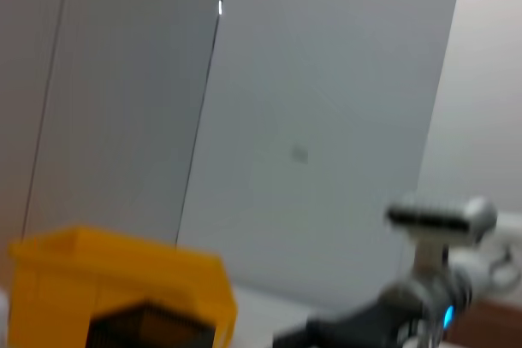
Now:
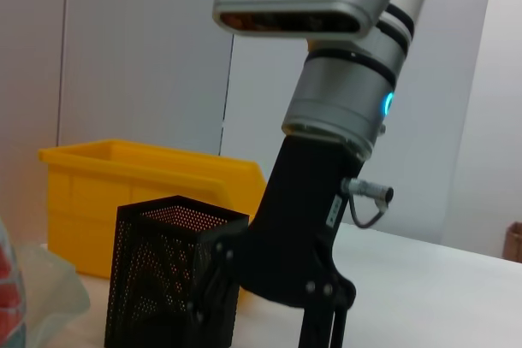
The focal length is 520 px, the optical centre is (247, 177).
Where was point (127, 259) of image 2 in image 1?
out of view
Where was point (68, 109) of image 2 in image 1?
[37, 197]
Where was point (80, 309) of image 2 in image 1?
out of view
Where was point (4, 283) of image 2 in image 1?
out of view
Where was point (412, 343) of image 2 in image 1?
out of view
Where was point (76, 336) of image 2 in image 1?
out of view
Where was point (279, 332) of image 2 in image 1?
out of view
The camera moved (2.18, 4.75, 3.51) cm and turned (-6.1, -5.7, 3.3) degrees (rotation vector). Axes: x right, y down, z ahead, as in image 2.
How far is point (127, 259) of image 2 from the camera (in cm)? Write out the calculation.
In image 1: out of view, so can't triangulate
Depth by eye ≈ 37.3 cm
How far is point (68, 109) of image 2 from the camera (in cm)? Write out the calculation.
In image 1: (37, 197)
Lens distortion: small
With the camera's turn undone = (37, 197) rotated by (6.1, 5.7, -3.3) degrees = (95, 152)
Disparity in y = 152 - 109 = 43 px
Pixels from centre = 152 - 177 = -25 px
Depth = (focal length × move down - pixels from centre × move ahead) / disparity = (520 × 4.75 - (-25) × 3.51) / 43 = (2470 - (-87.75)) / 43 = 2557.75 / 43 = 59.5 cm
